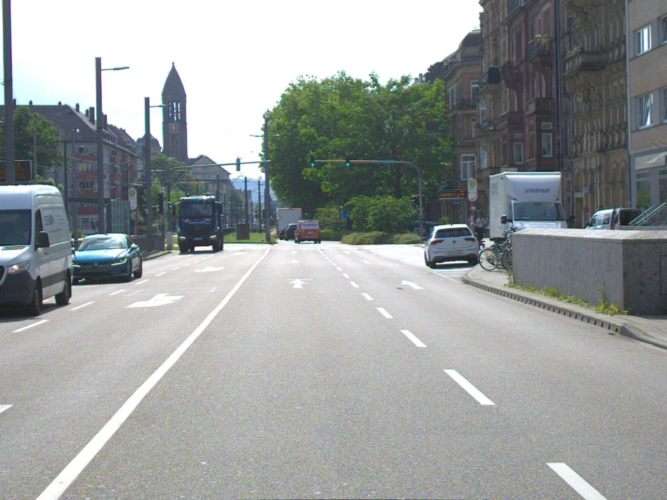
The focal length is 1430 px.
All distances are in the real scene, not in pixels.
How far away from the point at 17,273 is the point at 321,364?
1293 centimetres

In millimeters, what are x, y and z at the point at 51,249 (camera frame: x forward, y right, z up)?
(28291, -5569, 3)

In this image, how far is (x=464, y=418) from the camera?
11.6 metres

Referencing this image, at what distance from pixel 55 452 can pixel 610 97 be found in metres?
66.9

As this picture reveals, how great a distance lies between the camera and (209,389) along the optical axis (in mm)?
13591

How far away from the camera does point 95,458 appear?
9.60 m

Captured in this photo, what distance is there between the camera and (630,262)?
23.5 m

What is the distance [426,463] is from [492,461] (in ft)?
1.56

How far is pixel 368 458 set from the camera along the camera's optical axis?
9.59m

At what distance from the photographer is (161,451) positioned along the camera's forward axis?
9.86 metres

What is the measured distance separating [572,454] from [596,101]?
69.1 m

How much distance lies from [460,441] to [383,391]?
3314 mm

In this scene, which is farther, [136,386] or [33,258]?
[33,258]

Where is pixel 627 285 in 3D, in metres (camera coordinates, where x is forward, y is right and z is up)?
(23.50, 4.85, -0.58)

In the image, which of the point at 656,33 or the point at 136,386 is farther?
the point at 656,33

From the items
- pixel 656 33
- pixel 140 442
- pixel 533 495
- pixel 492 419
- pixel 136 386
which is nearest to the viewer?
pixel 533 495

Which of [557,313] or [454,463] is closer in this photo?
[454,463]

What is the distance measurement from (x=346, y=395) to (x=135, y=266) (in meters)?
31.0

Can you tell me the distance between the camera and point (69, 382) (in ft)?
48.4

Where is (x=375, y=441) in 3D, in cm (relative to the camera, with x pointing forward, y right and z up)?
(1040, 30, -138)

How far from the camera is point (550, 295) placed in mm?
29854

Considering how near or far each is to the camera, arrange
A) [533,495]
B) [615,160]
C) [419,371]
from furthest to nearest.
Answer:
[615,160] → [419,371] → [533,495]

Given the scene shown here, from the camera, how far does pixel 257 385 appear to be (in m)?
14.1
